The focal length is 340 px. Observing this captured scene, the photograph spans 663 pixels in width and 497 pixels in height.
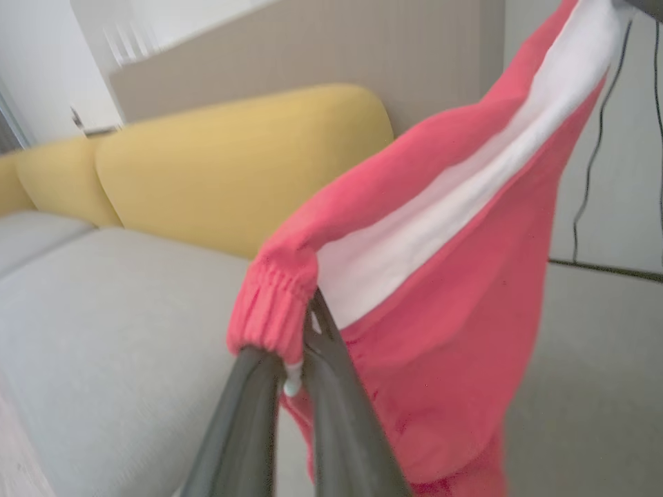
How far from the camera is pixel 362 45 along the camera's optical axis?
0.81m

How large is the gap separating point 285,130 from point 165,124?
52.9 centimetres

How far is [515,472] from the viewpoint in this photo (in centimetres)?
34.6

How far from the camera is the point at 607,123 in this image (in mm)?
883

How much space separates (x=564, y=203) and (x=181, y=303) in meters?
1.05

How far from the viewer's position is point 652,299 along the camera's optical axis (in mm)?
531

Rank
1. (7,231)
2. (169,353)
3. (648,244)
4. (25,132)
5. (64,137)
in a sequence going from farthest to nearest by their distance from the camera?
(25,132)
(64,137)
(7,231)
(648,244)
(169,353)

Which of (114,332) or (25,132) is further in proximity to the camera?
(25,132)

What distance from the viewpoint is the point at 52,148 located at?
4.874 ft

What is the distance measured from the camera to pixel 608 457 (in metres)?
0.35

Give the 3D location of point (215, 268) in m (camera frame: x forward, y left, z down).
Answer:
(0.814, 0.287, 0.049)

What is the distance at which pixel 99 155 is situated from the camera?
1.21 m

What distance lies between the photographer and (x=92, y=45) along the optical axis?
1316mm

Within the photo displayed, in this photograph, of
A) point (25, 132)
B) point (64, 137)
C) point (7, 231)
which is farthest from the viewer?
point (25, 132)

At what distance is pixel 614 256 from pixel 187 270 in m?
1.18

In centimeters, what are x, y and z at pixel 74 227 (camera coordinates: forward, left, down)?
(137.5, 114.1, -9.8)

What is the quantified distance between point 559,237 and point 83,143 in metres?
1.77

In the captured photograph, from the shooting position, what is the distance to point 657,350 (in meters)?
0.46

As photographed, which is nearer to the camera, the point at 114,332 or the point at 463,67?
the point at 114,332

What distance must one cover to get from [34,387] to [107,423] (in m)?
0.23

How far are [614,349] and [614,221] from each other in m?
0.68

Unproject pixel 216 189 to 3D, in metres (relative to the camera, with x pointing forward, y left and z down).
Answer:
(0.859, 0.298, -0.154)

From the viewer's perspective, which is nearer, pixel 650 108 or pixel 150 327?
pixel 150 327
